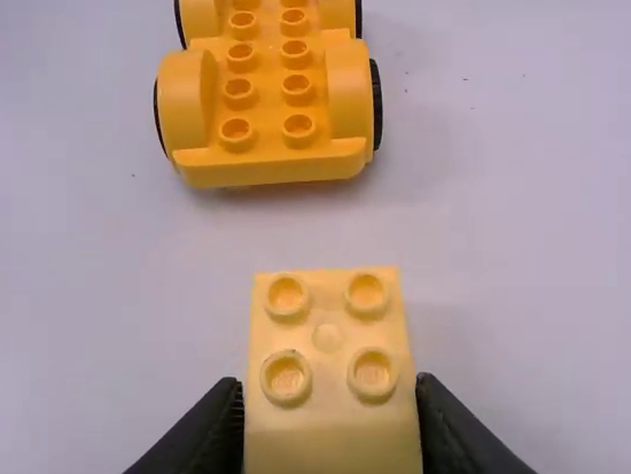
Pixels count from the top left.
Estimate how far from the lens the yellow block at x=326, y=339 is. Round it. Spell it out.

nine centimetres

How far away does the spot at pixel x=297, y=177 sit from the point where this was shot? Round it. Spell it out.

twelve centimetres

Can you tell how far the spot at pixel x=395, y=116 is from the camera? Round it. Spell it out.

fifteen centimetres

